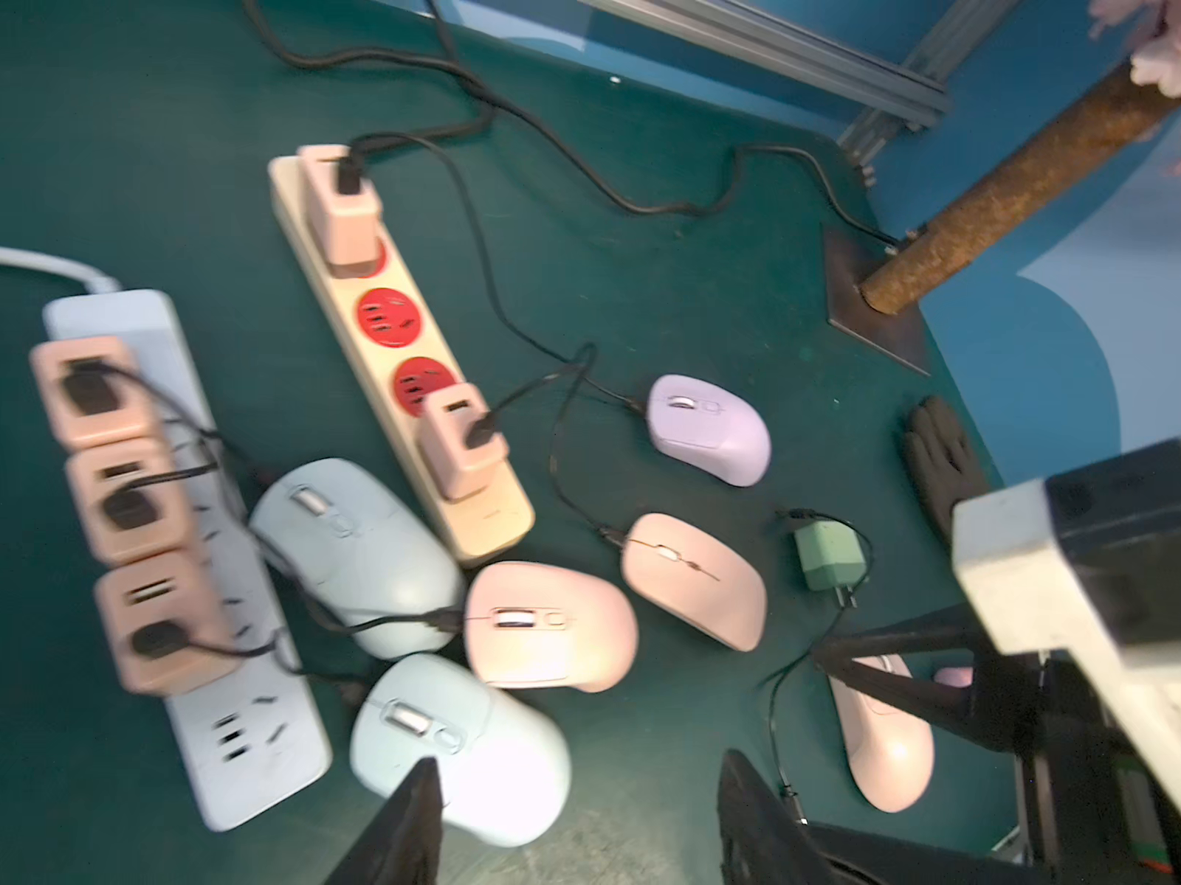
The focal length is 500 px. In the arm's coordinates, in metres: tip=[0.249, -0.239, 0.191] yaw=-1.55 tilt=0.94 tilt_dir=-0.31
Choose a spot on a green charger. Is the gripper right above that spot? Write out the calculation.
Green charger: pixel (827, 551)
Going straight down, the gripper lands at: (447, 728)
Offset right in the picture: about 0.261 m
Offset up in the picture: about 0.102 m
Picture right, in the arm's axes = (cos(yaw), sin(yaw)) = (cos(-1.55), sin(-1.55)) = (0.021, -1.000)
Picture up, in the arm's axes = (-sin(yaw), cos(yaw)) = (1.000, 0.021)
Move = offset right * picture right + offset up * picture up = 0.261 * (0.021, -1.000) + 0.102 * (1.000, 0.021) = (0.107, -0.259) m
Target = tip + move = (0.249, -0.239) + (0.107, -0.259) = (0.356, -0.498) m
Distance to move = sqrt(0.107^2 + (-0.259)^2) = 0.280 m
Lined up (within 0.02 m)? 0.280 >= 0.02, so no
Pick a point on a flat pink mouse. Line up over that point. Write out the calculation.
Flat pink mouse: pixel (697, 578)
Going straight down, the gripper lands at: (447, 728)
Offset right in the picture: about 0.147 m
Offset up in the picture: about 0.075 m
Picture right, in the arm's axes = (cos(yaw), sin(yaw)) = (cos(-1.55), sin(-1.55)) = (0.021, -1.000)
Picture up, in the arm's axes = (-sin(yaw), cos(yaw)) = (1.000, 0.021)
Move = offset right * picture right + offset up * picture up = 0.147 * (0.021, -1.000) + 0.075 * (1.000, 0.021) = (0.078, -0.145) m
Target = tip + move = (0.249, -0.239) + (0.078, -0.145) = (0.327, -0.384) m
Distance to move = sqrt(0.078^2 + (-0.145)^2) = 0.165 m
Lined up to begin with (within 0.02 m)? 0.165 >= 0.02, so no
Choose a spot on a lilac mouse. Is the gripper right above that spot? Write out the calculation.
Lilac mouse: pixel (713, 428)
Going straight down, the gripper lands at: (447, 728)
Offset right in the picture: about 0.165 m
Offset up in the picture: about 0.172 m
Picture right, in the arm's axes = (cos(yaw), sin(yaw)) = (cos(-1.55), sin(-1.55)) = (0.021, -1.000)
Picture up, in the arm's axes = (-sin(yaw), cos(yaw)) = (1.000, 0.021)
Move = offset right * picture right + offset up * picture up = 0.165 * (0.021, -1.000) + 0.172 * (1.000, 0.021) = (0.175, -0.161) m
Target = tip + move = (0.249, -0.239) + (0.175, -0.161) = (0.424, -0.400) m
Distance to move = sqrt(0.175^2 + (-0.161)^2) = 0.238 m
Lined up (within 0.02 m)? 0.238 >= 0.02, so no
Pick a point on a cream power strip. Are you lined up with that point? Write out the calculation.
Cream power strip: pixel (401, 360)
Going straight down, the gripper lands at: (447, 728)
Offset right in the picture: about -0.041 m
Offset up in the picture: about 0.172 m
Picture right, in the arm's axes = (cos(yaw), sin(yaw)) = (cos(-1.55), sin(-1.55)) = (0.021, -1.000)
Picture up, in the arm's axes = (-sin(yaw), cos(yaw)) = (1.000, 0.021)
Move = offset right * picture right + offset up * picture up = -0.041 * (0.021, -1.000) + 0.172 * (1.000, 0.021) = (0.171, 0.045) m
Target = tip + move = (0.249, -0.239) + (0.171, 0.045) = (0.420, -0.194) m
Distance to move = sqrt(0.171^2 + 0.045^2) = 0.177 m
Lined up (within 0.02 m)? 0.177 >= 0.02, so no
